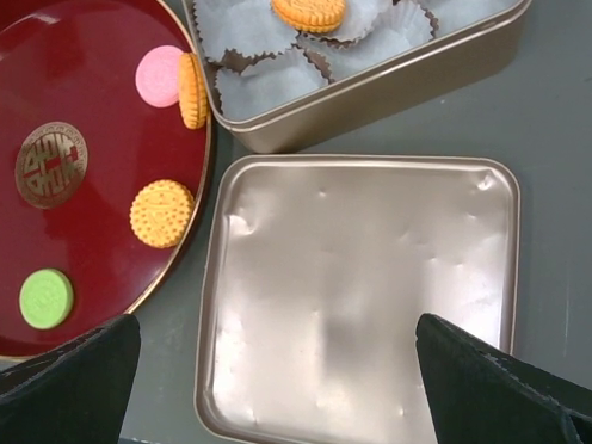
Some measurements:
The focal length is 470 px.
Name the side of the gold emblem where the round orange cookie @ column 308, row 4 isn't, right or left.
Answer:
left
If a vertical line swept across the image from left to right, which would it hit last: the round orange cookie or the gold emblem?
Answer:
the round orange cookie
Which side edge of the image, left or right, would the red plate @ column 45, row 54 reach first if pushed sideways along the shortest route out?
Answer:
left
